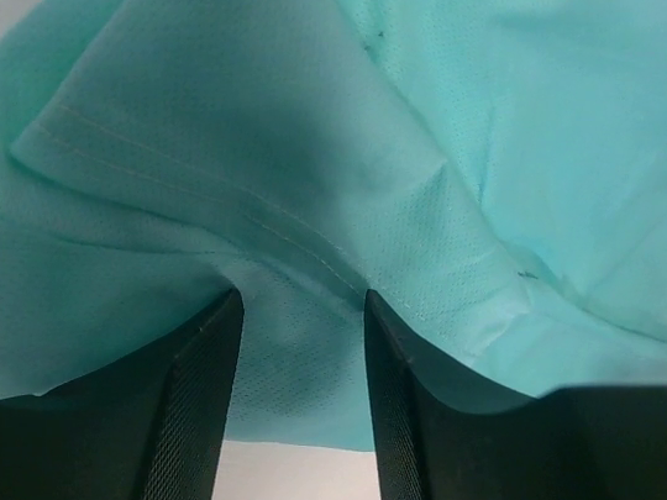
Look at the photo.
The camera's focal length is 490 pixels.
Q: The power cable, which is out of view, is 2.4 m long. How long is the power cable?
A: The power cable is 2.4 m long.
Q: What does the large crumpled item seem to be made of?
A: Woven fabric
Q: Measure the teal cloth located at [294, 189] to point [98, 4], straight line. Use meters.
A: 0.063 metres
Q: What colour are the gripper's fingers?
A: Black
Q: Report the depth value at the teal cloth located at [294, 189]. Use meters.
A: 0.133 metres
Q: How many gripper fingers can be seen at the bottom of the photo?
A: Two
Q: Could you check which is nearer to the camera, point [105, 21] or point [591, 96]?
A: point [105, 21]
